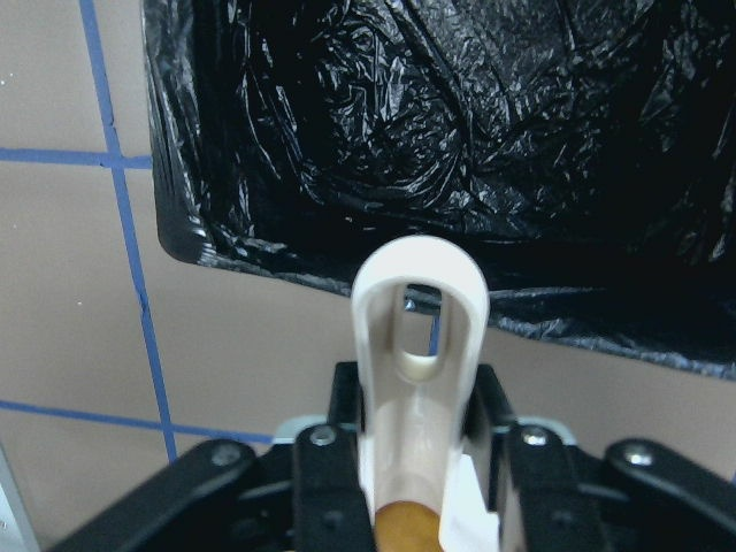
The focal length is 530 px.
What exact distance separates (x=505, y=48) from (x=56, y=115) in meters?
0.312

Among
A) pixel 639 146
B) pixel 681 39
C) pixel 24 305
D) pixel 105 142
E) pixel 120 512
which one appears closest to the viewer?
pixel 120 512

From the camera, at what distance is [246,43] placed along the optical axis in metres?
0.327

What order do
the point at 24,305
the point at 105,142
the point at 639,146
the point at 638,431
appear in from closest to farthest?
the point at 639,146 → the point at 105,142 → the point at 638,431 → the point at 24,305

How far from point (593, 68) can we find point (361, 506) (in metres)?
0.311

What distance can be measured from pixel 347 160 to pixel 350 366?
0.237 meters

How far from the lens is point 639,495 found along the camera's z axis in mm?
98

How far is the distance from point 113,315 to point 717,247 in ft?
1.484

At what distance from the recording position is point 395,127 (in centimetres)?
34.9

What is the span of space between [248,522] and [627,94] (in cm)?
32.0

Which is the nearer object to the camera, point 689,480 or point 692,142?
point 689,480

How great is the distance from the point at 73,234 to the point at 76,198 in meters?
0.031

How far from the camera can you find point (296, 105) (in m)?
0.351

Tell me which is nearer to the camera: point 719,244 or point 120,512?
point 120,512

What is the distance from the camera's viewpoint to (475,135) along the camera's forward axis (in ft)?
1.122

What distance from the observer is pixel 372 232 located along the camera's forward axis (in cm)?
37.0

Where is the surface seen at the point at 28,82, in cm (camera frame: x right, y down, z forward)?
(-24.2, -13.5, 37.1)

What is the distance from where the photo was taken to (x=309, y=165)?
356mm

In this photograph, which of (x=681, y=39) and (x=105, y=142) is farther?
(x=105, y=142)

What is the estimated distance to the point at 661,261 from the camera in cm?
34.8

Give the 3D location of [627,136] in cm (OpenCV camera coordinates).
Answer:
(15.6, -8.5, 32.7)

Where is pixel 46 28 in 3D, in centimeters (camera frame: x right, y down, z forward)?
(-21.9, -16.5, 35.4)

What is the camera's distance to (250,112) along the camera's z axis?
1.125 ft
